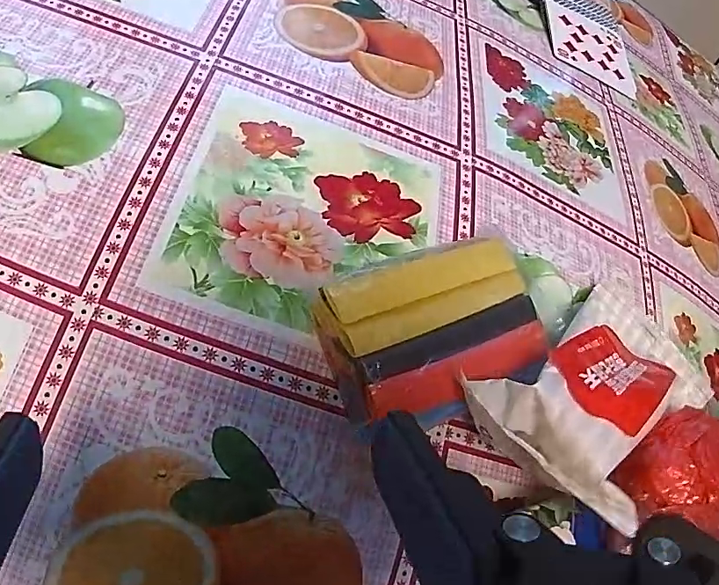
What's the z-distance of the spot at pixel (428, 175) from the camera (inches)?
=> 9.0 in
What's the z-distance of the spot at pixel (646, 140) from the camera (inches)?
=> 13.4 in
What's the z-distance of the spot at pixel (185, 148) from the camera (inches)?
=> 7.4 in
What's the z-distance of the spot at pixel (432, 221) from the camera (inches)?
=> 8.6 in
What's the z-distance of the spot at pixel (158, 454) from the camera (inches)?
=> 5.6 in
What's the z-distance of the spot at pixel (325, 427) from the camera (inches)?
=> 6.6 in
